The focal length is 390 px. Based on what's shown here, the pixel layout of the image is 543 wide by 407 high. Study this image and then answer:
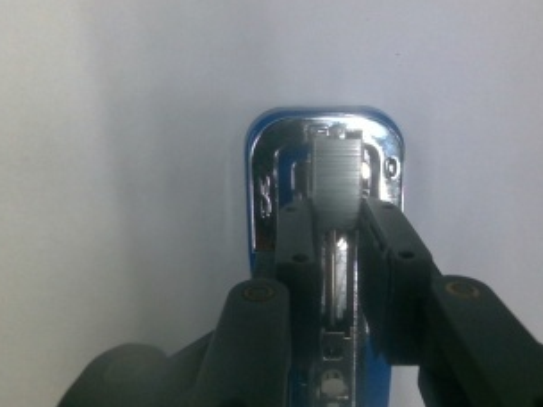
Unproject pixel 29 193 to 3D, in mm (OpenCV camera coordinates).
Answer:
(-91, -4, 153)

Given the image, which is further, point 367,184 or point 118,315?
point 118,315

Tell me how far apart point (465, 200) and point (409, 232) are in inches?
3.12

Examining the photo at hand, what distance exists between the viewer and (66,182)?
15.1 cm

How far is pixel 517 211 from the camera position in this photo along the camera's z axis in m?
0.145

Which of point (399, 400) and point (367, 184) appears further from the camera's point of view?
point (399, 400)

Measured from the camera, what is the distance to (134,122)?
0.147 meters

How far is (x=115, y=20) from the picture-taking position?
14.2 centimetres

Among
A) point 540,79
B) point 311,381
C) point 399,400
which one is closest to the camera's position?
point 311,381

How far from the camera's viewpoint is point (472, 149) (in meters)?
0.142

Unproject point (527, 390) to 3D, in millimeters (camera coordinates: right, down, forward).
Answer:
(31, 23, 45)

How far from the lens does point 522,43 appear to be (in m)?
0.137

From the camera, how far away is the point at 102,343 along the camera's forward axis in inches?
6.30

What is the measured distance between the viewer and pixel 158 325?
15.8cm

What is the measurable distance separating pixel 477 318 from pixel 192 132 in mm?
116

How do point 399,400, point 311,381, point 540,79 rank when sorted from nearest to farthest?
point 311,381, point 540,79, point 399,400

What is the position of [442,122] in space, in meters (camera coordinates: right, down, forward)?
(0.064, -0.031, 0.142)

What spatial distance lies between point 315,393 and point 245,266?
0.188 feet

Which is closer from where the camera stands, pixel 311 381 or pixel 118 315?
pixel 311 381

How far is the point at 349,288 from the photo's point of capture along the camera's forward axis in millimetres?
98

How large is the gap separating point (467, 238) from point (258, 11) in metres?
0.116

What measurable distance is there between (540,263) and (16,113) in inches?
8.22
